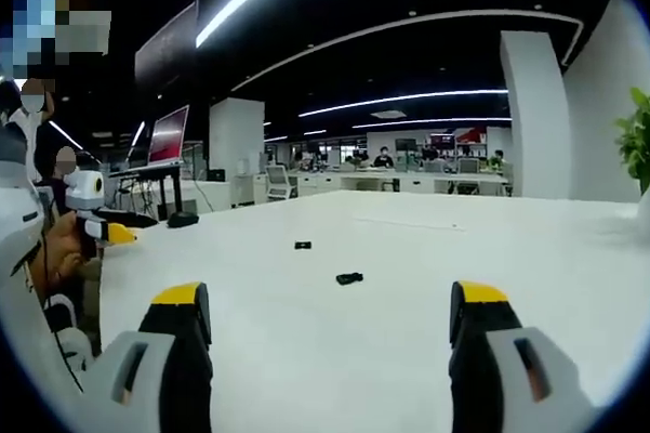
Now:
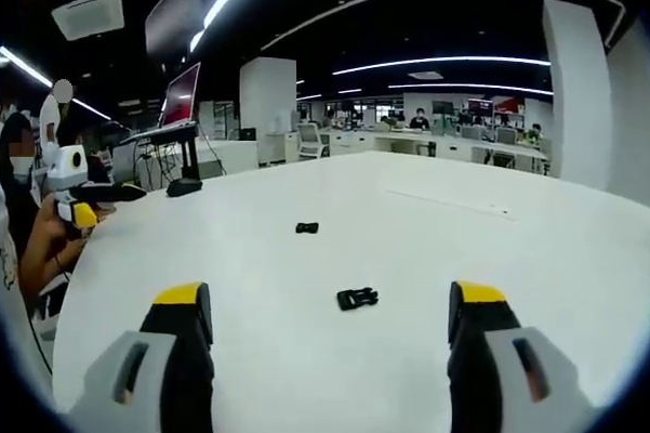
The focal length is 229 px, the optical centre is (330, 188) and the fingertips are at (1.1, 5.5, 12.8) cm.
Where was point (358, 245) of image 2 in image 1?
[343, 256]
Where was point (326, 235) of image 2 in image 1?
[318, 252]
